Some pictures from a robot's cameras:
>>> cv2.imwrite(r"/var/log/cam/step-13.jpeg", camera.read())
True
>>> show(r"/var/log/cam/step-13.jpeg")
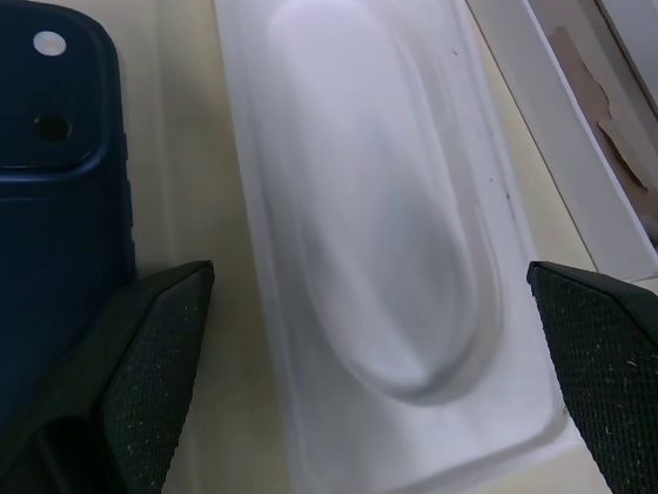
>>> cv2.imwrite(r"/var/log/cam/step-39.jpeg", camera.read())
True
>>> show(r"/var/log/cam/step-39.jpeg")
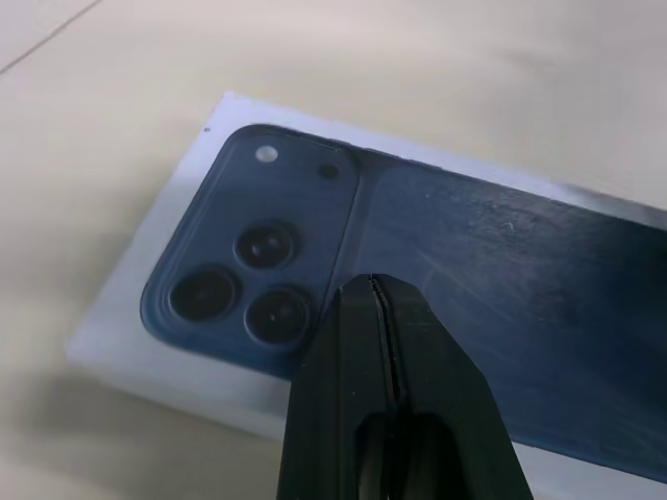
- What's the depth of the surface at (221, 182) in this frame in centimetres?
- 11.7 centimeters
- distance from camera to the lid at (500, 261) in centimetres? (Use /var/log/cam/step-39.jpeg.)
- 11.4 centimeters
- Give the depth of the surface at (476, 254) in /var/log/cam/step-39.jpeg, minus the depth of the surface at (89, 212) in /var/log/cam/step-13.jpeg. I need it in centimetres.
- 2.3 centimeters
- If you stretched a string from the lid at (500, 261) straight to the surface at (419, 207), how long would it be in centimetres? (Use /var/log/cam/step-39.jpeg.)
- 2.8 centimeters
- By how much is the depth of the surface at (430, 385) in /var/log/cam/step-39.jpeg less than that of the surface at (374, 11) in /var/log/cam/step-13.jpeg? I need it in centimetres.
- 9.8 centimeters
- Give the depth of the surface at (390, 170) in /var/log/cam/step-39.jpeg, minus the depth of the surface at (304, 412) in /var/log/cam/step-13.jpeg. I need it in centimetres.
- 2.5 centimeters
